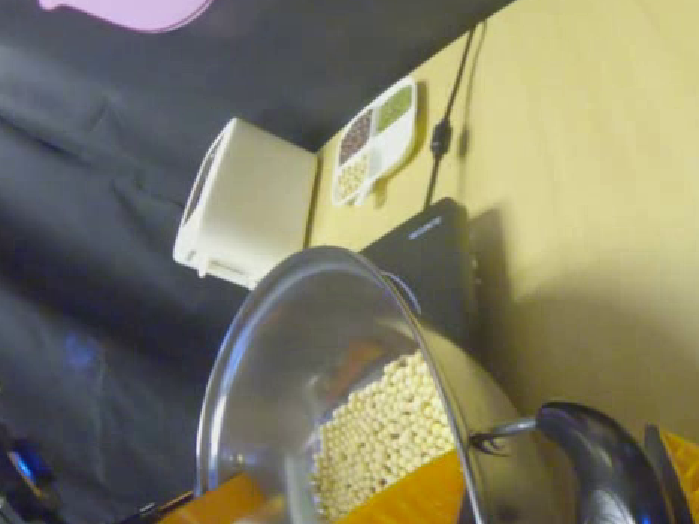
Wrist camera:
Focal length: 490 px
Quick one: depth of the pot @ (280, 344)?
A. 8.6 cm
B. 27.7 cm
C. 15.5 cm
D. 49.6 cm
B.
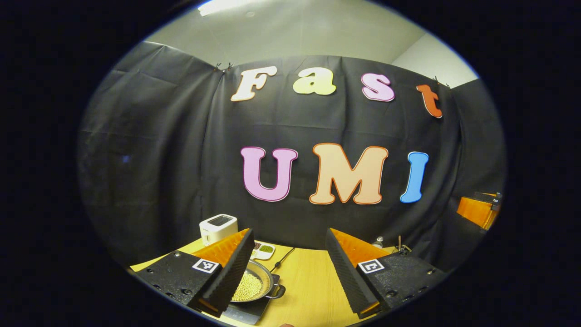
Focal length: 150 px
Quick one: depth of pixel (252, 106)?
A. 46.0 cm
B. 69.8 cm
B.
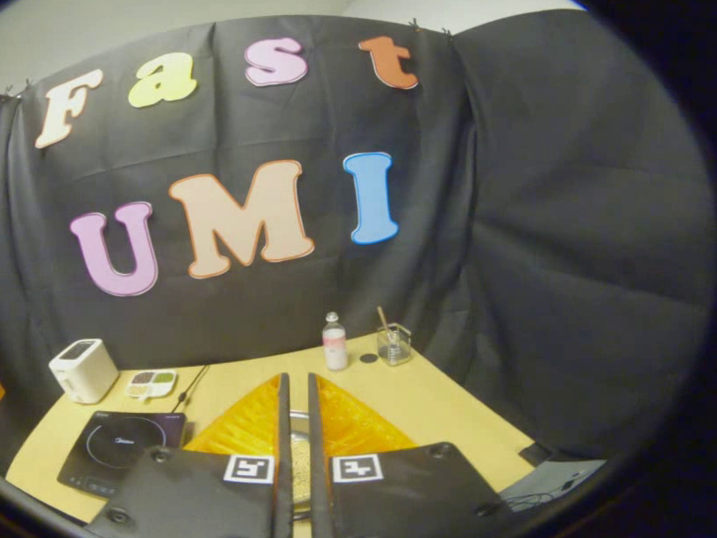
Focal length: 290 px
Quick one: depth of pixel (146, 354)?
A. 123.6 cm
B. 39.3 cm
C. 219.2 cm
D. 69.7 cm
D.
